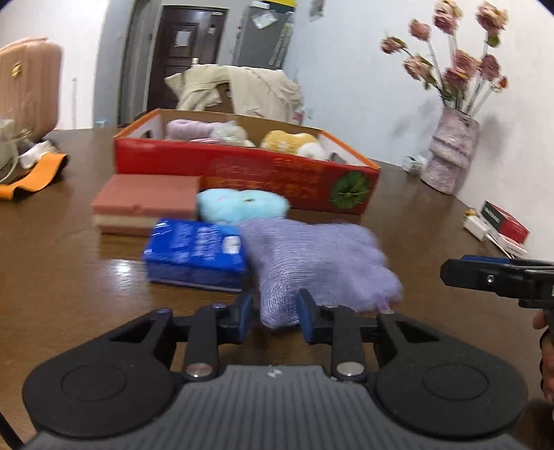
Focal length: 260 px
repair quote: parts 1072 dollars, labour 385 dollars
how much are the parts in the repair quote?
the parts cost 1072 dollars.
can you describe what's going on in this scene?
a dark gripper reaches over a wooden table with a crumpled purple cloth-like item, some coloured blocks and an open red box full of odds and ends. there's a vase of dried-looking flowers off to the right. a glass-paned door and pale walls are in the background.
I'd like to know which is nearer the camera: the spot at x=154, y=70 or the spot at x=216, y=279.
the spot at x=216, y=279
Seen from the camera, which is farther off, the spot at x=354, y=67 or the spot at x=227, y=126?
the spot at x=354, y=67
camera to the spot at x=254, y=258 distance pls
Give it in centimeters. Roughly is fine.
19 centimetres
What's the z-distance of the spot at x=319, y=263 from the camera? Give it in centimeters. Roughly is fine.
17 centimetres
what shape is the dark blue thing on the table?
it's a rectangular block shape.
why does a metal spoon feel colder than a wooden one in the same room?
metal conducts heat away from your hand faster than wood does, so it feels colder.
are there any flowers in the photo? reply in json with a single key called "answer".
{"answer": "yes"}
